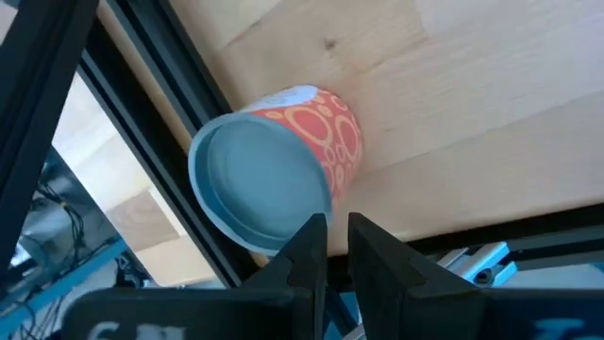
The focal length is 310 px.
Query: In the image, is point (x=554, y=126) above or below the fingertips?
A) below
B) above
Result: B
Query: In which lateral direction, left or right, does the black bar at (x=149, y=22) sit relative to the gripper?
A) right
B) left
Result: B
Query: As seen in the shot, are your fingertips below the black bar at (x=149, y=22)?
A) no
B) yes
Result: B
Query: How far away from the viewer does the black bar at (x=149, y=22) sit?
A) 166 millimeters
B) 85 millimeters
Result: A
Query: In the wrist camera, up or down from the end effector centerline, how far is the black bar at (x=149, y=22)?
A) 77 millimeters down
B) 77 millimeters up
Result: B
